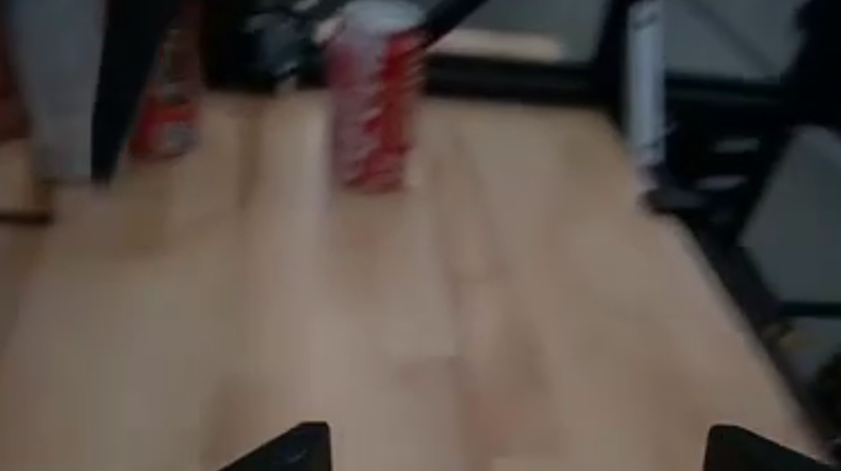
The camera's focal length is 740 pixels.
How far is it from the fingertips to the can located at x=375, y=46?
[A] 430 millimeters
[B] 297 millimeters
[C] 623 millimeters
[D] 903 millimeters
[A]
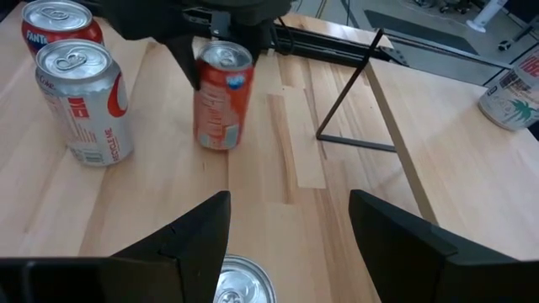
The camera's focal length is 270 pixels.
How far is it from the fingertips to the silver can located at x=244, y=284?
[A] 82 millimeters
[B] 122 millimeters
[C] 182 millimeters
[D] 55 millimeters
[A]
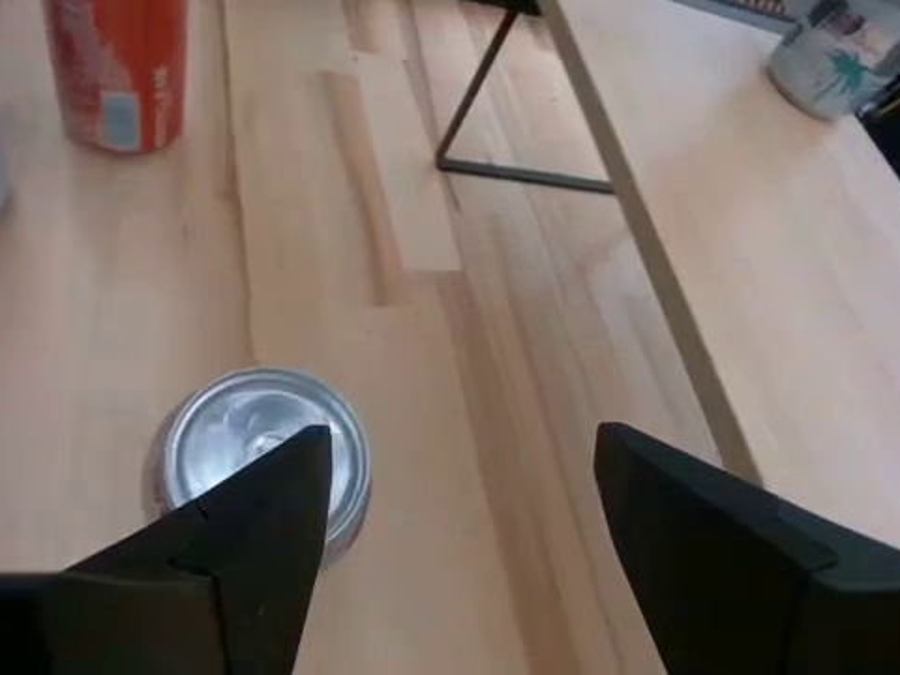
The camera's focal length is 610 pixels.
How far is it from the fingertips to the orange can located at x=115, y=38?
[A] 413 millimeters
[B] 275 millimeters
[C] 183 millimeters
[B]
